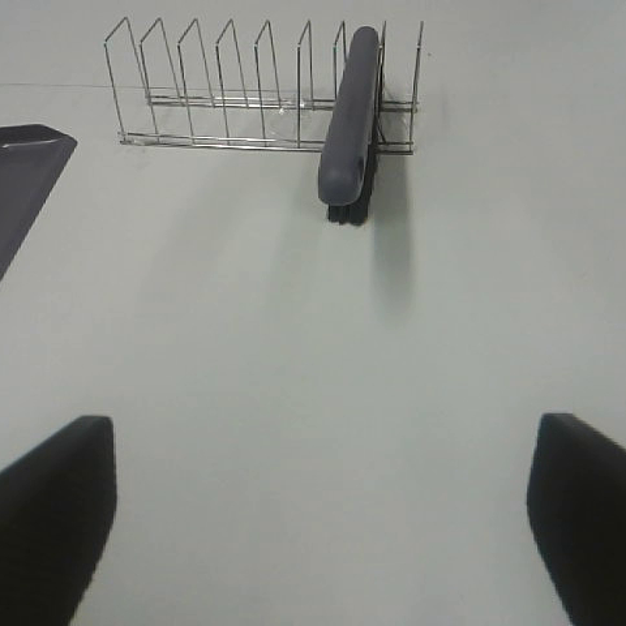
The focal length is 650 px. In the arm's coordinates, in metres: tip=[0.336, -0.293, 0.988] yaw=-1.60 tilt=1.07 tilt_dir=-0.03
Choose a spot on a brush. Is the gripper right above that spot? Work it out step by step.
Brush: at (348, 118)
Spot straight below the gripper: below the image
Error right in the image ~ 0.025 m
Error up in the image ~ 0.334 m
Image right, in the arm's axes = (cos(yaw), sin(yaw)) = (cos(-1.60), sin(-1.60)) = (-0.029, -1.000)
Image up, in the arm's axes = (-sin(yaw), cos(yaw)) = (1.000, -0.029)
Move = error right * image right + error up * image up = 0.025 * (-0.029, -1.000) + 0.334 * (1.000, -0.029) = (0.333, -0.035) m
Target = tip + move = (0.336, -0.293) + (0.333, -0.035) = (0.669, -0.328) m
Length of the move = sqrt(0.333**2 + (-0.035)**2) = 0.335 m
Lined up (within 0.02 m)? 0.335 >= 0.02, so no
